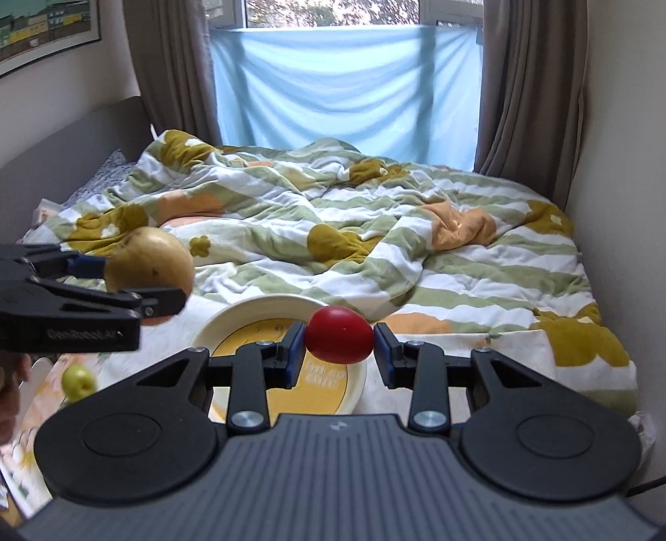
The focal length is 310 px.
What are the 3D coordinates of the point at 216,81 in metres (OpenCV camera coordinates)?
(-0.613, -0.892, 1.321)

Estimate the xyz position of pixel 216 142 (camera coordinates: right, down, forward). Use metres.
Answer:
(-0.613, -0.580, 1.432)

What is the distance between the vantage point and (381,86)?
124.3cm

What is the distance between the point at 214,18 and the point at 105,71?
0.632 metres

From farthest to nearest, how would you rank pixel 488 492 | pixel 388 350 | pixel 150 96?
pixel 150 96 → pixel 388 350 → pixel 488 492

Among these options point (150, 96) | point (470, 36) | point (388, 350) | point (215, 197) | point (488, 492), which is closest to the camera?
point (488, 492)

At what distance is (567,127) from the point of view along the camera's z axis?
0.889 meters

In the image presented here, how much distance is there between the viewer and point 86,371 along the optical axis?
268 millimetres

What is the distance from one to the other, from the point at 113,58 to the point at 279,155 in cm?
114.2

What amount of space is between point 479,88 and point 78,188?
72.62 inches

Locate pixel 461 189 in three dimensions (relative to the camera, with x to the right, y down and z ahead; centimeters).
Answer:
(43.3, -23.0, 100.3)

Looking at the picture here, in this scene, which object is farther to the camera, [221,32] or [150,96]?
[150,96]

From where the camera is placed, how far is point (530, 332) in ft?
1.074

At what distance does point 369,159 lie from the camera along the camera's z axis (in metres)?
1.171

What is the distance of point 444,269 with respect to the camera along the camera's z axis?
731mm

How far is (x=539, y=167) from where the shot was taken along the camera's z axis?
108.4 centimetres

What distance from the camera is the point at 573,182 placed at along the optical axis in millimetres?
953

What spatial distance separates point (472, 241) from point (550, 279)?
0.244 meters

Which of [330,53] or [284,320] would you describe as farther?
[330,53]

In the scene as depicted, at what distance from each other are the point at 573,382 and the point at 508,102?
105.0 centimetres

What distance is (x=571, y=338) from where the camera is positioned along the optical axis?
1.367 feet

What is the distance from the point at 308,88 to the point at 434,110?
596 millimetres
